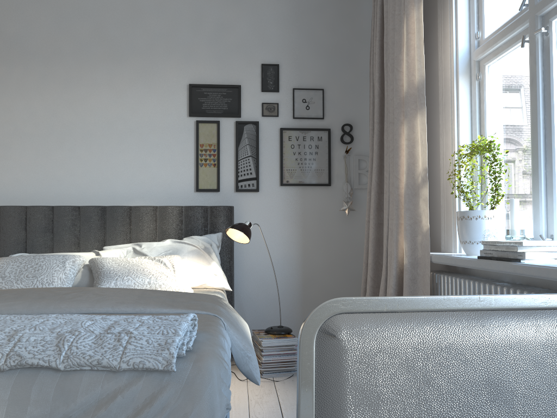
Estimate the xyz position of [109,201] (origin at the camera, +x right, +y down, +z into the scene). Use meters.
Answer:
(-1.17, -0.12, 3.34)

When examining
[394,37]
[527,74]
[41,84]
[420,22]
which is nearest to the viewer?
[527,74]

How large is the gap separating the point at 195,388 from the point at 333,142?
2545mm

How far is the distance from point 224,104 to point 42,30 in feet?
4.43

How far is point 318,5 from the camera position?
3523 mm

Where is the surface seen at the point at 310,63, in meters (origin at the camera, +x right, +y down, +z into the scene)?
(0.23, -1.12, 3.50)

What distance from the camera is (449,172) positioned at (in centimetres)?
259

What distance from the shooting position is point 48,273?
2492 millimetres

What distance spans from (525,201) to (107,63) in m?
2.79

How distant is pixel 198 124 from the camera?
3411 millimetres

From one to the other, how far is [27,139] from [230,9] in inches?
66.2

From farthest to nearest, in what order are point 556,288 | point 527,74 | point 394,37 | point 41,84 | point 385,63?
point 41,84
point 385,63
point 394,37
point 527,74
point 556,288

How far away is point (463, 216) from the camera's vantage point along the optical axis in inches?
88.2

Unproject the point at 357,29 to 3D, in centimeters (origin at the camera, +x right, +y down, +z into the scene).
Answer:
(58, -138, 354)

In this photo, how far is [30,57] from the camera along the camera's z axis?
3328mm

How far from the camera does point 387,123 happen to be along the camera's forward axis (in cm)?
295

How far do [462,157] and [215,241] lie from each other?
1594mm

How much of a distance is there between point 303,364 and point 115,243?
2.95m

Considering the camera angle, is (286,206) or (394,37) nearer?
(394,37)

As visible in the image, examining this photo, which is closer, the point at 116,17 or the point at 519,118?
the point at 519,118

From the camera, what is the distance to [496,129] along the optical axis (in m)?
2.39

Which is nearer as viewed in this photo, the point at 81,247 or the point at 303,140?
the point at 81,247

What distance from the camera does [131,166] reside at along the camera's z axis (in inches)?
133
